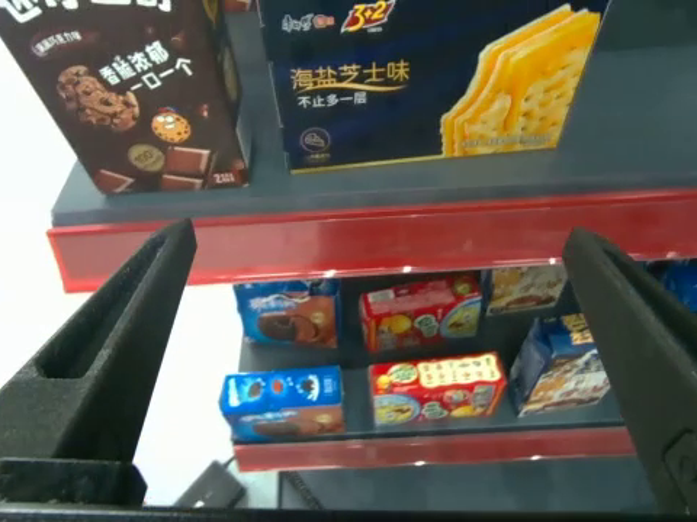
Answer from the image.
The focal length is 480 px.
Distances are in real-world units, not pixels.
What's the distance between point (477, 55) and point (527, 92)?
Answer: 36 millimeters.
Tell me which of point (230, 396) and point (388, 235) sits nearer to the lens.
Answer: Point (388, 235).
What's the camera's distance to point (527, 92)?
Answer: 238 millimeters.
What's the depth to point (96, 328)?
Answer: 90 millimeters.
